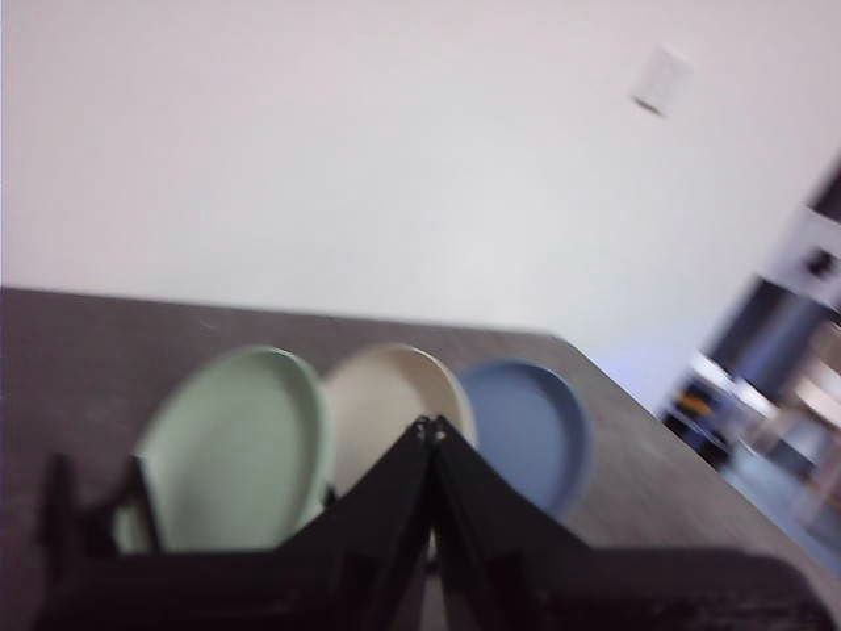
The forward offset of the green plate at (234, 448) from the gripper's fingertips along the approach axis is 0.284 m.
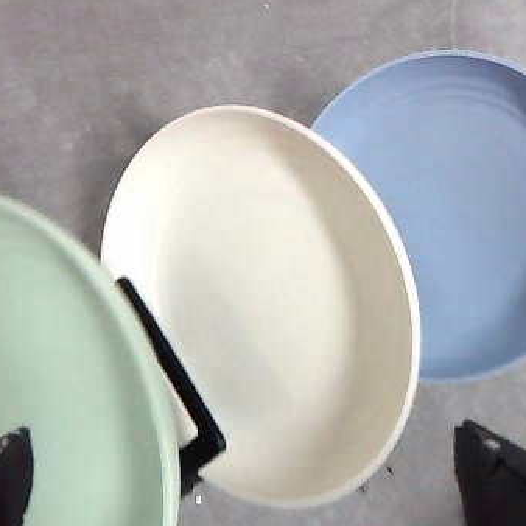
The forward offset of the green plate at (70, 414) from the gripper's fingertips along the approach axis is 0.148 m.
